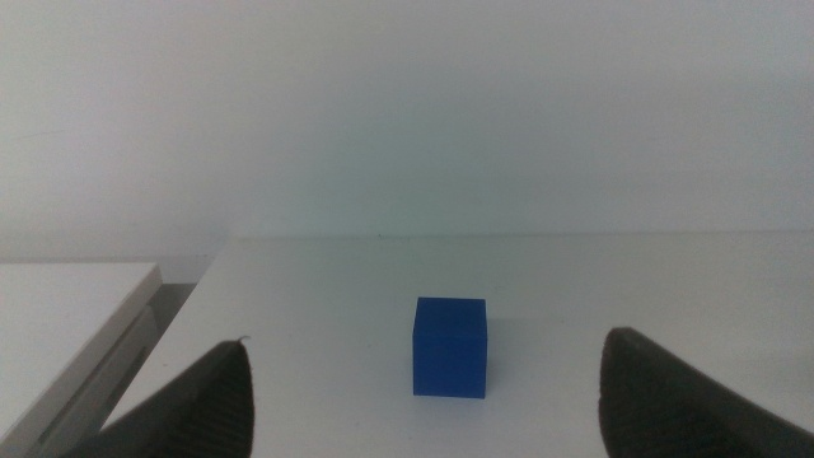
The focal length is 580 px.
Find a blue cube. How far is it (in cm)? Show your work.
Pixel: (450, 346)
Edge pixels: (447, 396), (452, 298)
Apparent size = sqrt((452 - 447)^2 + (396 - 298)^2) = 98 px
True size ≈ 6.8 cm
Distance from the camera = focal length * true size / apparent size = 580 * 6.8 / 98 = 40.2 cm
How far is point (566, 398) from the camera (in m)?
0.404
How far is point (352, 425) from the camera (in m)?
0.383
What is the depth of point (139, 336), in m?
0.548
